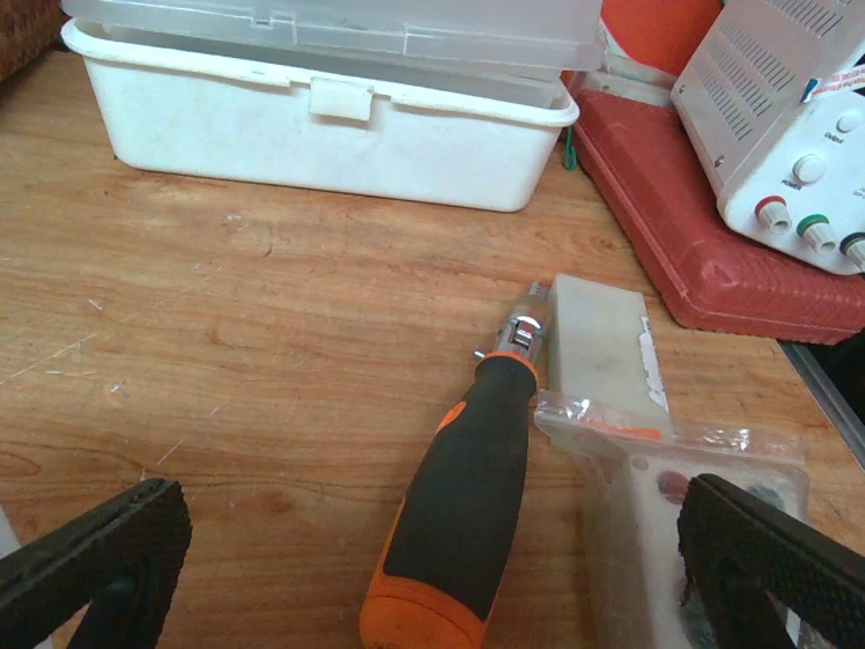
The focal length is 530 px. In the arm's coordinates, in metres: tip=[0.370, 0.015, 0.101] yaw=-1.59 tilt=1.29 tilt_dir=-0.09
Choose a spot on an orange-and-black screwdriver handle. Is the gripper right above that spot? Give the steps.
Orange-and-black screwdriver handle: pixel (466, 500)
Going straight down, the gripper lands at: (388, 608)
Offset right in the picture ≈ 0.021 m
Offset up in the picture ≈ 0.031 m
Picture right, in the arm's axes = (cos(yaw), sin(yaw)) = (cos(-1.59), sin(-1.59)) = (-0.019, -1.000)
Picture up, in the arm's axes = (-sin(yaw), cos(yaw)) = (1.000, -0.019)
Move = offset right * picture right + offset up * picture up = 0.021 * (-0.019, -1.000) + 0.031 * (1.000, -0.019) = (0.031, -0.022) m
Goal = tip + move = (0.370, 0.015) + (0.031, -0.022) = (0.401, -0.007) m
Length of the move = sqrt(0.031^2 + (-0.022)^2) = 0.038 m
Lined up (within 0.02 m)? 0.038 >= 0.02, so no
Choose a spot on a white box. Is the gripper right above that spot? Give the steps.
White box: pixel (325, 115)
Going straight down, the gripper lands at: (388, 608)
Offset right in the picture ≈ -0.052 m
Offset up in the picture ≈ 0.228 m
Picture right, in the arm's axes = (cos(yaw), sin(yaw)) = (cos(-1.59), sin(-1.59)) = (-0.019, -1.000)
Picture up, in the arm's axes = (-sin(yaw), cos(yaw)) = (1.000, -0.019)
Move = offset right * picture right + offset up * picture up = -0.052 * (-0.019, -1.000) + 0.228 * (1.000, -0.019) = (0.229, 0.048) m
Goal = tip + move = (0.370, 0.015) + (0.229, 0.048) = (0.599, 0.063) m
Length of the move = sqrt(0.229^2 + 0.048^2) = 0.234 m
Lined up (within 0.02 m)? 0.234 >= 0.02, so no
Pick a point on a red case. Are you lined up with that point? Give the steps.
Red case: pixel (703, 257)
Going straight down, the gripper lands at: (388, 608)
Offset right in the picture ≈ 0.153 m
Offset up in the picture ≈ 0.176 m
Picture right, in the arm's axes = (cos(yaw), sin(yaw)) = (cos(-1.59), sin(-1.59)) = (-0.019, -1.000)
Picture up, in the arm's axes = (-sin(yaw), cos(yaw)) = (1.000, -0.019)
Move = offset right * picture right + offset up * picture up = 0.153 * (-0.019, -1.000) + 0.176 * (1.000, -0.019) = (0.173, -0.156) m
Goal = tip + move = (0.370, 0.015) + (0.173, -0.156) = (0.543, -0.141) m
Length of the move = sqrt(0.173^2 + (-0.156)^2) = 0.233 m
Lined up (within 0.02 m)? 0.233 >= 0.02, so no
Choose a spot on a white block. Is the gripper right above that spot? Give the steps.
White block: pixel (602, 338)
Going straight down, the gripper lands at: (388, 608)
Offset right in the picture ≈ 0.095 m
Offset up in the picture ≈ 0.128 m
Picture right, in the arm's axes = (cos(yaw), sin(yaw)) = (cos(-1.59), sin(-1.59)) = (-0.019, -1.000)
Picture up, in the arm's axes = (-sin(yaw), cos(yaw)) = (1.000, -0.019)
Move = offset right * picture right + offset up * picture up = 0.095 * (-0.019, -1.000) + 0.128 * (1.000, -0.019) = (0.126, -0.097) m
Goal = tip + move = (0.370, 0.015) + (0.126, -0.097) = (0.496, -0.082) m
Length of the move = sqrt(0.126^2 + (-0.097)^2) = 0.159 m
Lined up (within 0.02 m)? 0.159 >= 0.02, so no
